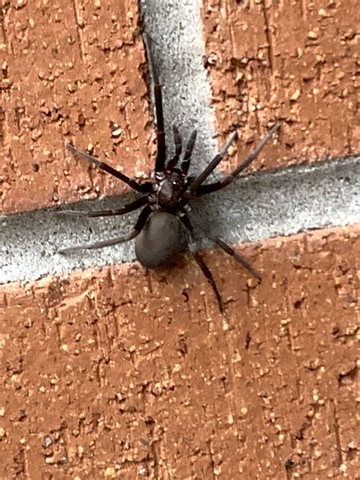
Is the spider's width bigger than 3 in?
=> No
